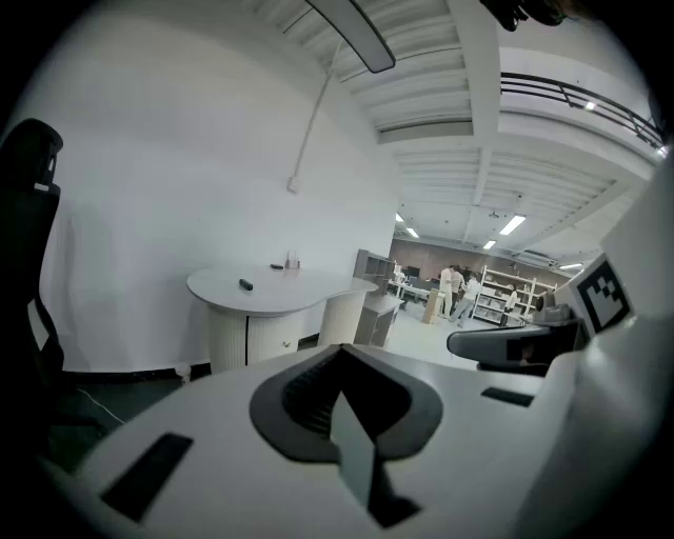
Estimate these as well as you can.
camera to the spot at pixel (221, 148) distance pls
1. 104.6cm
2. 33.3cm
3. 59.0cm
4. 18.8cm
3
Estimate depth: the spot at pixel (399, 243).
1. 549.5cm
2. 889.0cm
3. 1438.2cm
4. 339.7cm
1
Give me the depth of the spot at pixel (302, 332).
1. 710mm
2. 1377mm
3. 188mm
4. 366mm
2
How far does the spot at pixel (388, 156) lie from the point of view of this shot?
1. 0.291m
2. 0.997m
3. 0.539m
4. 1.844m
4
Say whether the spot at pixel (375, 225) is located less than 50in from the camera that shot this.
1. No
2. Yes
1
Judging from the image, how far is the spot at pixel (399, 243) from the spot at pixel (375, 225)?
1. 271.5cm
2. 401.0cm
2
